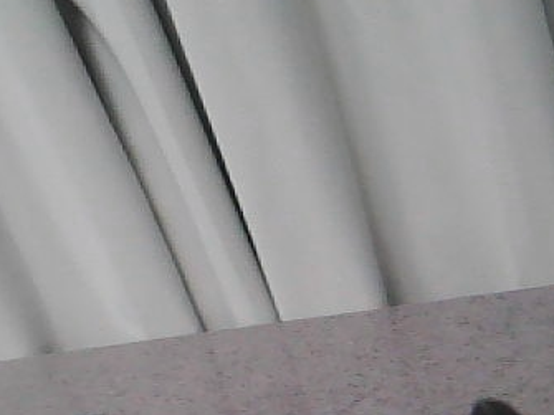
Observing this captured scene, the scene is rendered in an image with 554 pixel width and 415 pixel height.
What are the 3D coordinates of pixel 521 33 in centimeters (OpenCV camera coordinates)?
(16.0, -11.3, 53.6)

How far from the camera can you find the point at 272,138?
1.996ft

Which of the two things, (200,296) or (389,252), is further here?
(200,296)

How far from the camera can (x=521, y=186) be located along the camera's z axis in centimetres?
56.9

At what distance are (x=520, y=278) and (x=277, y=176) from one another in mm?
198

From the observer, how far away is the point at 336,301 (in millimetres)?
651

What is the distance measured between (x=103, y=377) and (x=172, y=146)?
0.690 ft

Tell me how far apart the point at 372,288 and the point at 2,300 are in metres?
0.358

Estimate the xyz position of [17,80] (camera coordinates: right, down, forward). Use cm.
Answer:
(-20.9, -10.2, 66.4)

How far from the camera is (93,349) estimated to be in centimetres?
74.8

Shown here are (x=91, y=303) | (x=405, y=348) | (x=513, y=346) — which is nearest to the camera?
(x=513, y=346)

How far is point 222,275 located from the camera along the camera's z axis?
675mm

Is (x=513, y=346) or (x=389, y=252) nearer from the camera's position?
(x=513, y=346)

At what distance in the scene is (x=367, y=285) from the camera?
642 mm

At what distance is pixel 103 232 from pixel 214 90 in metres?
0.175

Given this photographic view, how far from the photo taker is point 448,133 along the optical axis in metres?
0.589

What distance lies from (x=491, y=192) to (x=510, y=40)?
0.109 meters

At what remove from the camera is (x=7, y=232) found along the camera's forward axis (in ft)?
2.485

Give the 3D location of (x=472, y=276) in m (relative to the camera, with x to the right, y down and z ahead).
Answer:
(0.152, 0.054, 0.627)

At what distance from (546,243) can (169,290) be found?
12.51 inches

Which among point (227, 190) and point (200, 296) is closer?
point (227, 190)

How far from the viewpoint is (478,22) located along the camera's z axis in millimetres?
539

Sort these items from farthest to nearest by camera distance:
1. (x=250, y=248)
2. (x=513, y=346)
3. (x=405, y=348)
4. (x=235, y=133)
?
1. (x=250, y=248)
2. (x=235, y=133)
3. (x=405, y=348)
4. (x=513, y=346)
